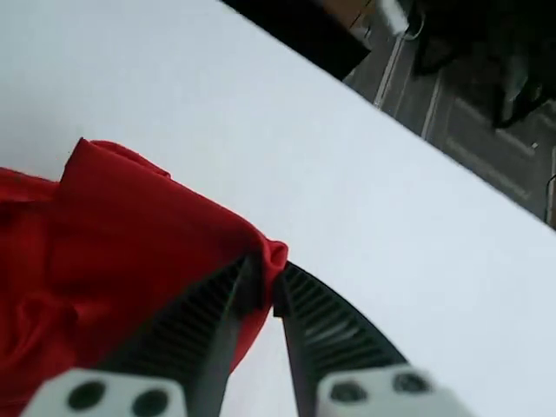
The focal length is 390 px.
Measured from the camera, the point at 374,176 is 47 centimeters away.
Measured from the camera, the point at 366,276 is 42 centimeters away.
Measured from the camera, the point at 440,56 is 172 centimeters away.
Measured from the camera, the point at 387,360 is 9 centimeters away.
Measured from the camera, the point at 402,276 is 44 centimeters away.
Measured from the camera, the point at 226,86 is 43 centimeters away.
